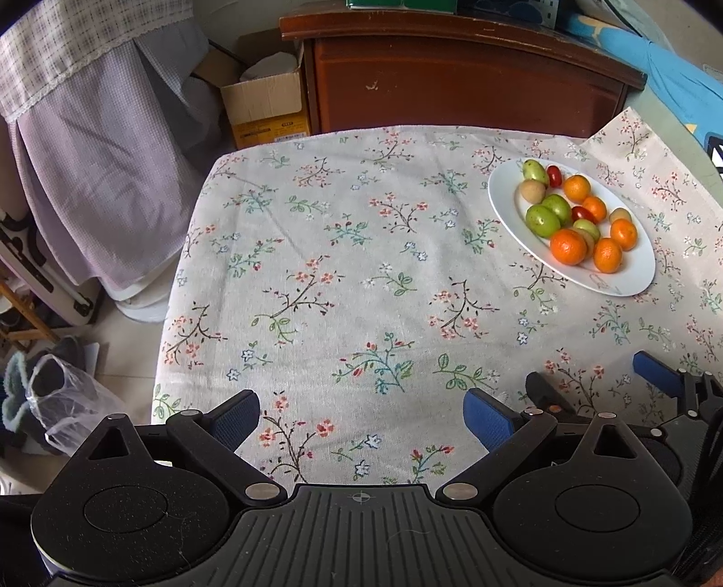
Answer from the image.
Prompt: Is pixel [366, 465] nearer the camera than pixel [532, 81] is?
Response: yes

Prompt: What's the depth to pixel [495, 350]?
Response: 21.9 centimetres

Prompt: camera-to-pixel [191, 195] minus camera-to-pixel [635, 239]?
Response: 21.0 centimetres

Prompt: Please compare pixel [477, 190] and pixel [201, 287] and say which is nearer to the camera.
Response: pixel [201, 287]

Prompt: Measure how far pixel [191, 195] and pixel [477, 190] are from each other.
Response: 42.1 centimetres

